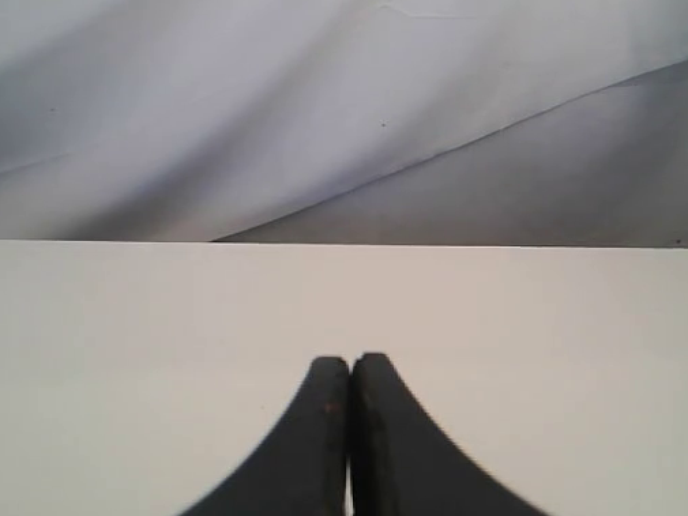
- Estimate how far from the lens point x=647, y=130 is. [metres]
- 1.003 metres from the camera.
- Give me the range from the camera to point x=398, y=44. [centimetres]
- The depth is 88.3 centimetres.
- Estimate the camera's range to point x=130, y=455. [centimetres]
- About 41.4 centimetres.
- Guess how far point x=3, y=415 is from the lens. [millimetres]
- Somewhere near 440 millimetres.
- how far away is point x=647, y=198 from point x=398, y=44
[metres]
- Approximately 0.476 metres.
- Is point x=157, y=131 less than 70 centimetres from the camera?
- No.
